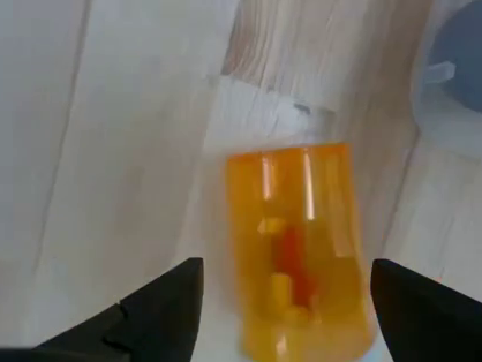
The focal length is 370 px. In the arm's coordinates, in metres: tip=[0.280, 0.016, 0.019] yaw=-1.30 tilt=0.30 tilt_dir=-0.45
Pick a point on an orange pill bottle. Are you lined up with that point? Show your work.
Orange pill bottle: at (307, 313)
Spot straight below the gripper: (283, 266)
Error right in the picture: about 0.007 m
Error up in the picture: about -0.015 m
Picture right, in the arm's axes = (cos(yaw), sin(yaw)) = (cos(-1.30), sin(-1.30)) = (0.267, -0.964)
Picture up, in the arm's axes = (-sin(yaw), cos(yaw)) = (0.964, 0.267)
Move = error right * picture right + error up * picture up = 0.007 * (0.267, -0.964) + (-0.015) * (0.964, 0.267) = (-0.013, -0.011) m
New position = tip + move = (0.280, 0.016) + (-0.013, -0.011) = (0.267, 0.005) m
Distance to move = sqrt((-0.013)^2 + (-0.011)^2) = 0.017 m
Lined up (within 0.02 m)? 0.017 < 0.02, so yes
